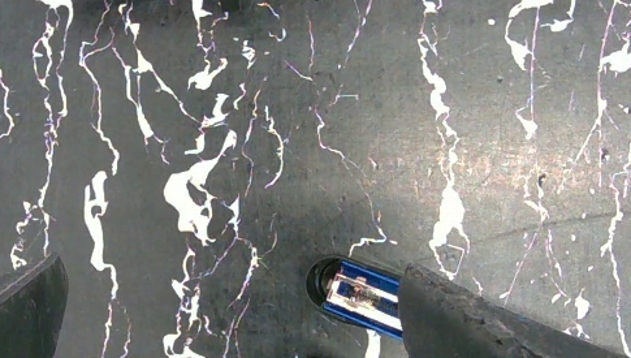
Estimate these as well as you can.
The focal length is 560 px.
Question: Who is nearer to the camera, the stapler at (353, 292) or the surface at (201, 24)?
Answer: The stapler at (353, 292)

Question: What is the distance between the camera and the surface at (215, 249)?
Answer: 280 mm

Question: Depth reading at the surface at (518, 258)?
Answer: 266 mm

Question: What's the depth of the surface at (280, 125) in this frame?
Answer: 280 mm

